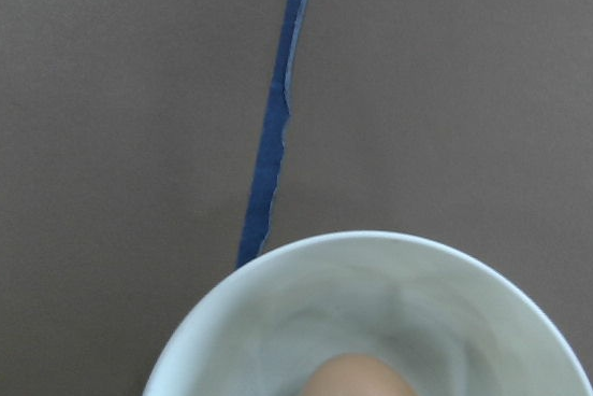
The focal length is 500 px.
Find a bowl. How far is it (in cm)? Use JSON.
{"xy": [497, 378], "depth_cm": 16.1}
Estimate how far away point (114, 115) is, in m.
0.195
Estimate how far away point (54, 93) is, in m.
0.197
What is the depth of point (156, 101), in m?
0.195
